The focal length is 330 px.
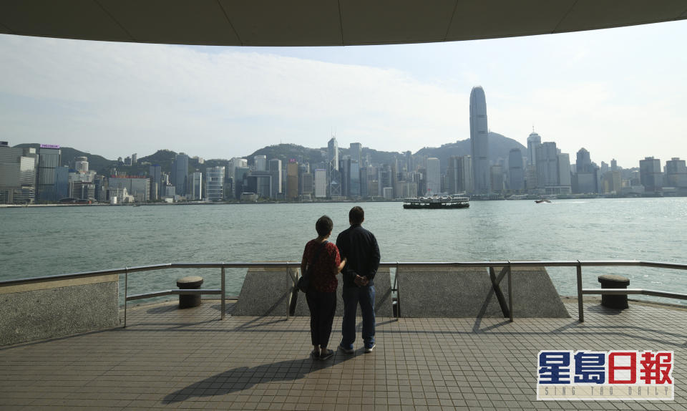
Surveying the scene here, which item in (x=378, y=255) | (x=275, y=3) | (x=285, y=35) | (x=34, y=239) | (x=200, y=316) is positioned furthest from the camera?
(x=34, y=239)

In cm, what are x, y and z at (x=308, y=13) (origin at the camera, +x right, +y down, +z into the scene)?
(-36, -193, 334)

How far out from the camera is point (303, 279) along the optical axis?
425 cm

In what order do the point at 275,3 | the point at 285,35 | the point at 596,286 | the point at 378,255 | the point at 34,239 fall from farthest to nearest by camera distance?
1. the point at 34,239
2. the point at 596,286
3. the point at 378,255
4. the point at 285,35
5. the point at 275,3

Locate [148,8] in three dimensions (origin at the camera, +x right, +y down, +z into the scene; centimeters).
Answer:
(-188, -190, 319)

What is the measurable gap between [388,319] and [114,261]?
29.4 m

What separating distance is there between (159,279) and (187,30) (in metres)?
19.4

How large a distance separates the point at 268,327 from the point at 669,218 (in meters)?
104

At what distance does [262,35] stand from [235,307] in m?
4.74

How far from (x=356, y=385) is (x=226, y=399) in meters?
1.35

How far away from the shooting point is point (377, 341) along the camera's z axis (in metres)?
4.86

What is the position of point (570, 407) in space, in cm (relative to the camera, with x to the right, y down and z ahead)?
(223, 198, 326)

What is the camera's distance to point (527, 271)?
619 centimetres

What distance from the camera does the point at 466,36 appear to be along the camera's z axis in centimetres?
385

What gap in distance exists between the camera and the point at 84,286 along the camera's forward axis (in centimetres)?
539

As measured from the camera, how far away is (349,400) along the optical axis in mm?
3344

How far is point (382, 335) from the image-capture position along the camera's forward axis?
199 inches

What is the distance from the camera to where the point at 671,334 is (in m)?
4.92

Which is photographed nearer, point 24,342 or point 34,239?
point 24,342

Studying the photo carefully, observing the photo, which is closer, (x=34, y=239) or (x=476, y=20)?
(x=476, y=20)

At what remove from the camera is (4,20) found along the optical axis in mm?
3268

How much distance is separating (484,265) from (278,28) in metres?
4.76

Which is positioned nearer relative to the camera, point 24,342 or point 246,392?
point 246,392
